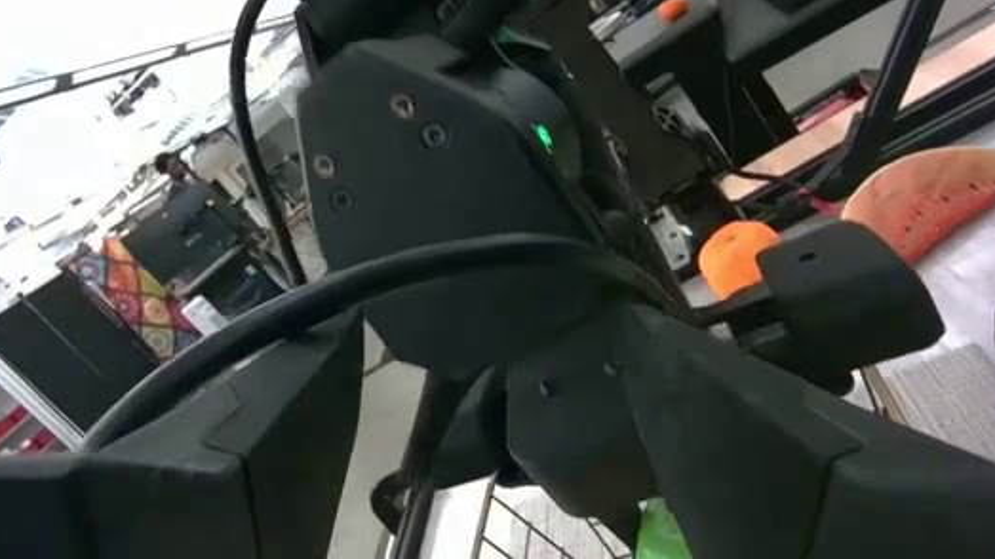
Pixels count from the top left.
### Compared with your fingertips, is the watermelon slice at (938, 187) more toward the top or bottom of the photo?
Top.

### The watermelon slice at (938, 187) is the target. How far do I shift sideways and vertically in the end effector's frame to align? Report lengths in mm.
320 mm right; 61 mm down.

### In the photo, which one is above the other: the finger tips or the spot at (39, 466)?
The finger tips.

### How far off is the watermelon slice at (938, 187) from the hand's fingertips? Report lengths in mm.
439 mm.

